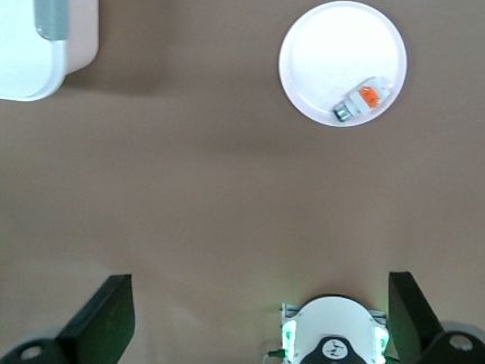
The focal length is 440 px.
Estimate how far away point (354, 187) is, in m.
0.704
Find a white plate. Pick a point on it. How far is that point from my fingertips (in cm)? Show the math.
Where the fingertips would meet: pixel (261, 281), depth ≈ 16.4 cm
White plate: pixel (344, 43), depth ≈ 63.6 cm
Forward = object depth - fingertip depth = 63.6 - 16.4 = 47.2 cm
Right of the fingertips ≈ 9.0 cm
Down from the fingertips ≈ -17.6 cm
Distance = sqrt(forward^2 + right^2 + down^2) = sqrt(47.2^2 + 9.0^2 + (-17.6)^2) = 51.2 cm
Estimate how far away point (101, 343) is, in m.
0.124
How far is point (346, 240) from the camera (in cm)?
73.3
